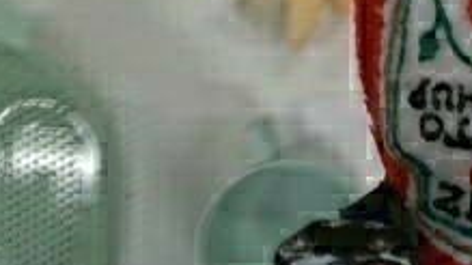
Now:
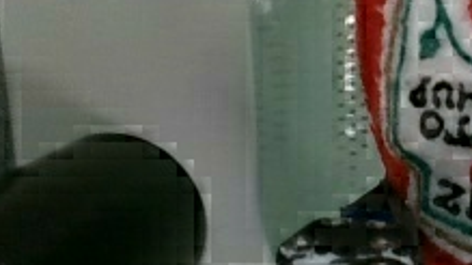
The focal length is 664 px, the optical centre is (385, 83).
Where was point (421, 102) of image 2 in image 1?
moved
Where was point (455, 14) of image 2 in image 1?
moved
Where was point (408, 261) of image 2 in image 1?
on the gripper
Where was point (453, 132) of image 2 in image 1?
moved
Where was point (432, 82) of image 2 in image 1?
moved
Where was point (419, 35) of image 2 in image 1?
moved
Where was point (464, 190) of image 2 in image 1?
moved
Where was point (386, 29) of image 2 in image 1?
moved
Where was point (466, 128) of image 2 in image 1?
moved
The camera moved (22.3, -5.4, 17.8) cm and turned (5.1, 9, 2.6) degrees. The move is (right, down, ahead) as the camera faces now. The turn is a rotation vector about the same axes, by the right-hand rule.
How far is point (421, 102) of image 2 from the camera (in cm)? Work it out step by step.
Same point in image 1: it moved, so can't triangulate
Depth: about 14.3 cm
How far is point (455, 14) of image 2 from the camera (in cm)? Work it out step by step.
Same point in image 1: it moved, so can't triangulate
Depth: about 13.8 cm
